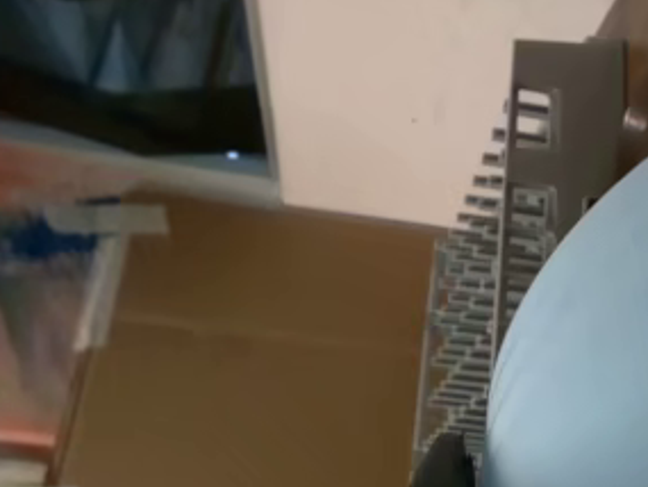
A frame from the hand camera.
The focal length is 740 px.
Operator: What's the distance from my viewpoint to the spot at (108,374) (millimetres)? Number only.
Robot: 1198
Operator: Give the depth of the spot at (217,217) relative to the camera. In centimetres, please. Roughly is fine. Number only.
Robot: 127
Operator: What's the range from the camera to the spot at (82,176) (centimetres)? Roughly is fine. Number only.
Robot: 129
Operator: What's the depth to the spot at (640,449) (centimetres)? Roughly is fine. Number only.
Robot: 6
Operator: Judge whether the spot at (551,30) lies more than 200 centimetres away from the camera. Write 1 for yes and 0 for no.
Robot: 0
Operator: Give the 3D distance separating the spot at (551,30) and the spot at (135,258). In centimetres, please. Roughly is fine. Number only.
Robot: 78
